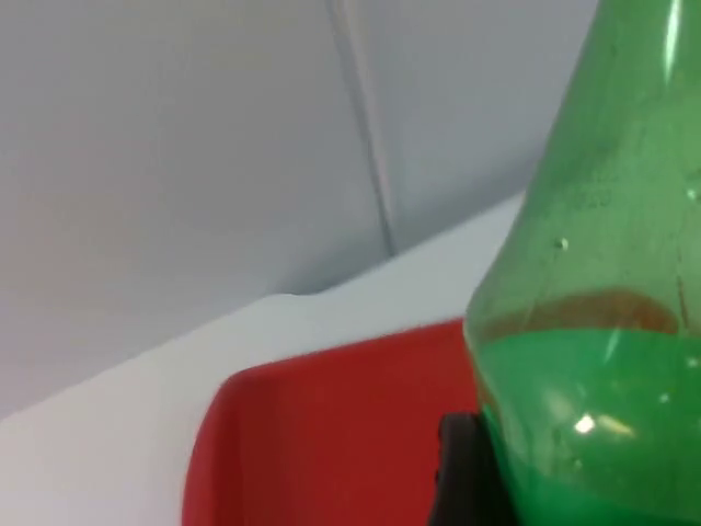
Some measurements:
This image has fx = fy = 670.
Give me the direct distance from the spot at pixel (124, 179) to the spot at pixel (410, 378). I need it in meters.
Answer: Estimated: 0.260 m.
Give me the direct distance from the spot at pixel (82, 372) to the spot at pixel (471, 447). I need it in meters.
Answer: Estimated: 0.543 m.
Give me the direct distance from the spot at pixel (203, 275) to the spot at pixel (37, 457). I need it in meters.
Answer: Estimated: 0.193 m.
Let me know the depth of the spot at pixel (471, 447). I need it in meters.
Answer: 0.101 m.
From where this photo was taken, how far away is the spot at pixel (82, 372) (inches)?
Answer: Somewhere near 22.8 in.
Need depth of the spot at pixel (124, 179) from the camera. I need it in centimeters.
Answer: It's 48.3 cm away.
